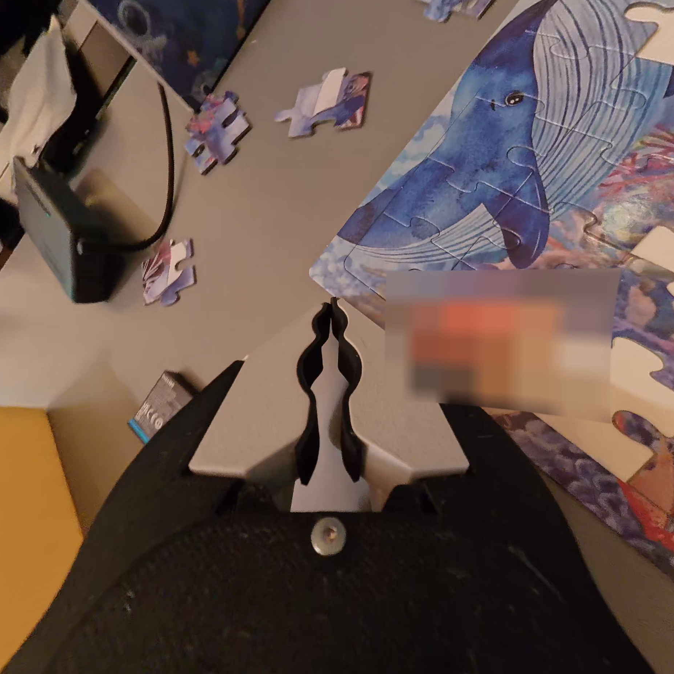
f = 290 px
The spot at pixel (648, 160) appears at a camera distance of 11 cm.
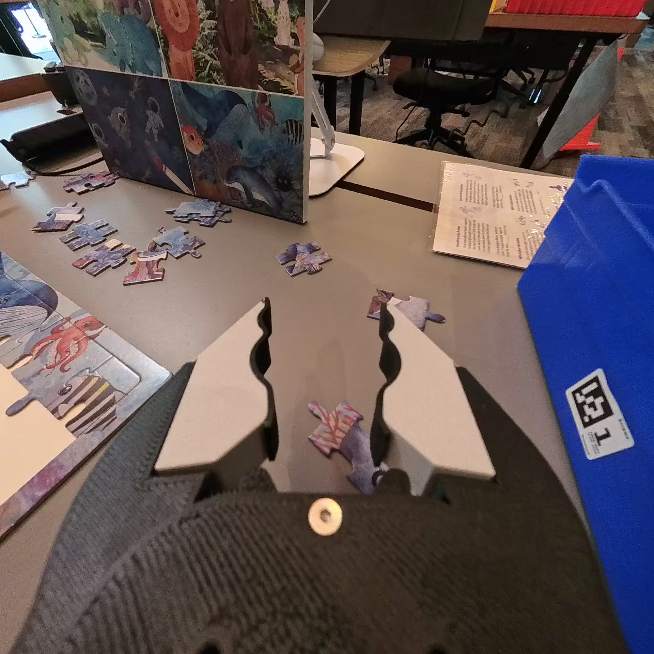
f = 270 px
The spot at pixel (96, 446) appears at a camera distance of 17 cm.
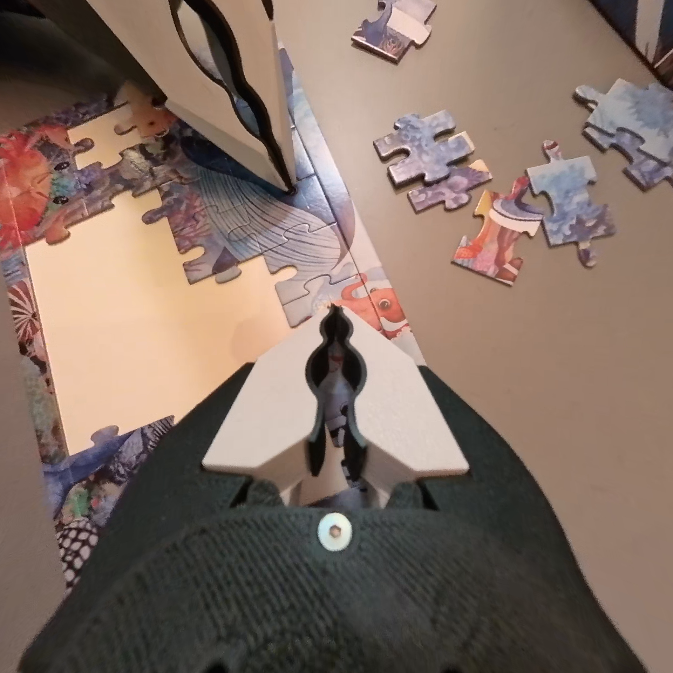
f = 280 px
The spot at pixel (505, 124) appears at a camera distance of 16 cm.
